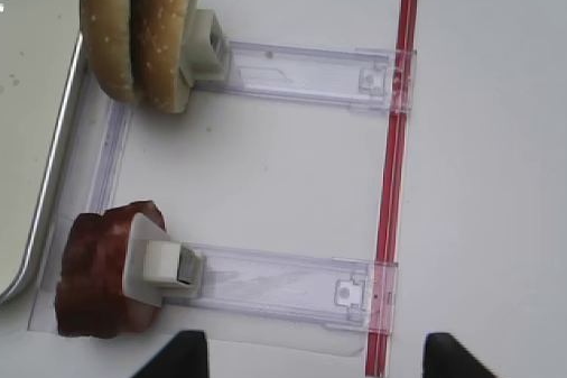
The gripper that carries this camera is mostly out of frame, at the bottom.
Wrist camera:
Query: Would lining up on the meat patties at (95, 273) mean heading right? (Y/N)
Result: N
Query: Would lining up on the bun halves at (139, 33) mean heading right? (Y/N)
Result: N
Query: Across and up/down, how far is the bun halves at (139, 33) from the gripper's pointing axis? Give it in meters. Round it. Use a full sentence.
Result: To center the bun halves at (139, 33) on the tool axis, the gripper moves 0.08m left and 0.06m up.
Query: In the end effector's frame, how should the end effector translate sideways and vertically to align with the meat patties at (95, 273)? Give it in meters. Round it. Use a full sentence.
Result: In gripper coordinates, pointing the fingers straight at the meat patties at (95, 273) calls for a shift of 0.10m left and 0.04m down.
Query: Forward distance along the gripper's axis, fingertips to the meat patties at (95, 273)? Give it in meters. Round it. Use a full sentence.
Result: The gripper's remaining advance to be level with the meat patties at (95, 273) is 0.12m.
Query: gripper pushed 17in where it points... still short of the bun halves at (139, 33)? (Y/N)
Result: N
